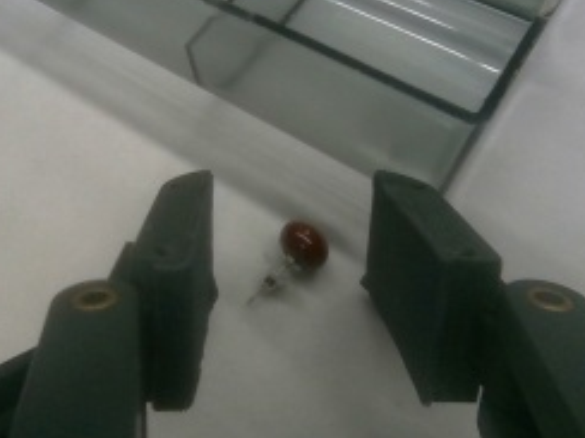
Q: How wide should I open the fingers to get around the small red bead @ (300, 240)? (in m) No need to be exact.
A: 0.01 metres
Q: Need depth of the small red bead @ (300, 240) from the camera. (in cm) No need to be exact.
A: 11 centimetres
